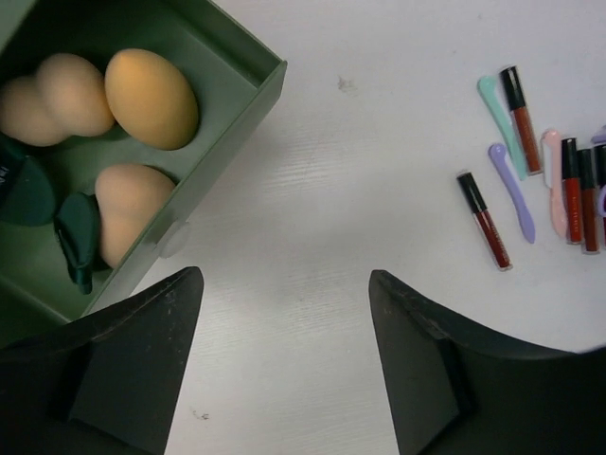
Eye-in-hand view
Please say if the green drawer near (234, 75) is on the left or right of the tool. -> left
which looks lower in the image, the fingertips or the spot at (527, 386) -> the spot at (527, 386)
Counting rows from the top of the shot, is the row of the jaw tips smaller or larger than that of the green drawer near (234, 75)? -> larger
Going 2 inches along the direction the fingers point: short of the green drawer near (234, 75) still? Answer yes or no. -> yes
